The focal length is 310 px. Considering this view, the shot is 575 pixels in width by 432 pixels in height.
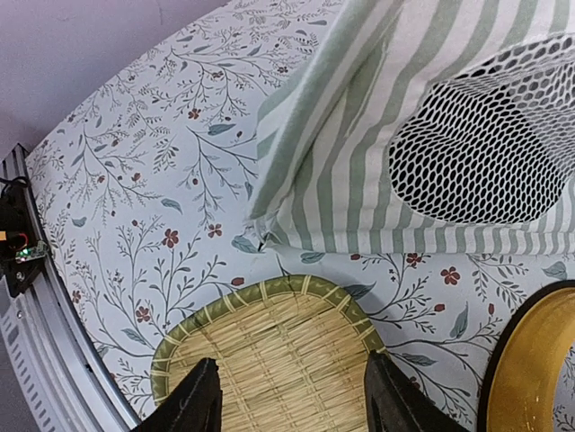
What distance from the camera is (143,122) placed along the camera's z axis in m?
0.360

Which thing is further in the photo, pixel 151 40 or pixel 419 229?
pixel 151 40

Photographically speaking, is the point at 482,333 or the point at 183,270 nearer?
the point at 482,333

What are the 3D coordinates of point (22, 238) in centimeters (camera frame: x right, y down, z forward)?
(-33.0, 3.0, 28.0)

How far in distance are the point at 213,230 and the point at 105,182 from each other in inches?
6.61

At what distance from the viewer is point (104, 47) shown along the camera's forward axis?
443 millimetres

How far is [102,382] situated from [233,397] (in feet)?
0.439

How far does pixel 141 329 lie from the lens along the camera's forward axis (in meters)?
0.240

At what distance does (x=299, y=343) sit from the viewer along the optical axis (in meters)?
0.211

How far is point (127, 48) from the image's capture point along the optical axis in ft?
1.570

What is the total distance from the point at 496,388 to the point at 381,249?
0.152m

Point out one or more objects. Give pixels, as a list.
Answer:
- round mesh window (485,135)

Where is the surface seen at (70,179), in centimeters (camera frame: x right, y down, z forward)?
(-29.3, -4.6, 33.8)

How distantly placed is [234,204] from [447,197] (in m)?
0.186

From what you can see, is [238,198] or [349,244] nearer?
[349,244]

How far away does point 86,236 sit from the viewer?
292 millimetres

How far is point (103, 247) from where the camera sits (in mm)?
284

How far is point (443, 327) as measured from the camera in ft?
0.695
